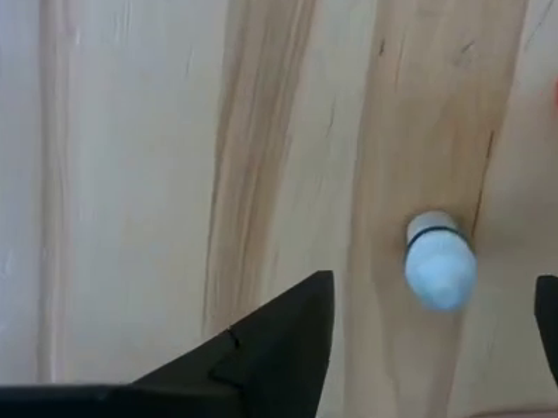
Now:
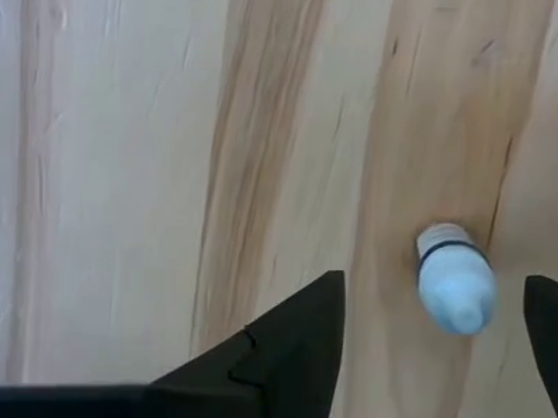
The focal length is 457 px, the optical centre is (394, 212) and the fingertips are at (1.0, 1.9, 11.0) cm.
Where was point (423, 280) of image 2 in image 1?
[409, 263]
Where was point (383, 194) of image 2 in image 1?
[374, 186]
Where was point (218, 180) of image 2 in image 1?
[222, 179]
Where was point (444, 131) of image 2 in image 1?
[430, 126]
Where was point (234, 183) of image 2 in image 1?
[237, 181]
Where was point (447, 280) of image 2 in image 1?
[429, 262]
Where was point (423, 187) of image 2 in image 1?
[412, 179]
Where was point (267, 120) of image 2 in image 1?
[266, 122]
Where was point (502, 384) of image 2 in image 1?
[494, 361]
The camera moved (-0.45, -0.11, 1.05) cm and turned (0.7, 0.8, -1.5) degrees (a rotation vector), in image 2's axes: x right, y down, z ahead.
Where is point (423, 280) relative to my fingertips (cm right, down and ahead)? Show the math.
Same point in image 1: (409, 263)
Lens distortion: small
Without the rotation = (409, 263) rotated by (-0.7, -0.8, 1.5) degrees = (401, 269)
Shift in x = 401 - 423 = -22 px
Pixels from centre = 401 - 394 = 7 px
Depth = (focal length * move right - pixels from centre * move ahead) / shift = (457 * (-0.45) - 7 * 1.05) / (-22) = (-205.65 - 7.35) / (-22) = -213 / (-22) = 9.7 cm
Right of the camera = (x - centre x) * depth / focal length = (423 - 394) * 9.7 / 457 = 0.6 cm
Down from the camera = (y - centre y) * depth / focal length = (280 - 212) * 9.7 / 457 = 1.4 cm
Offset = (right, down, depth) - fingertips = (0.6, 1.4, 9.7) - (1.0, 1.9, 11.0) = (-0.4, -0.5, -1.3) cm
Would the fingertips close on that exact spot? yes
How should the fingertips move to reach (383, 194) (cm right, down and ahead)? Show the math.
Same point in image 1: (374, 186)
Lens distortion: small, but the point shifts too little to triangulate reliably
Depth: about 13.2 cm
Right of the camera = (x - centre x) * depth / focal length = (383 - 394) * 13.2 / 457 = -0.3 cm
Down from the camera = (y - centre y) * depth / focal length = (194 - 212) * 13.2 / 457 = -0.5 cm
Offset = (right, down, depth) - fingertips = (-0.3, -0.5, 13.2) - (1.0, 1.9, 11.0) = (-1.3, -2.4, 2.2) cm
Would the fingertips close on that exact spot? no
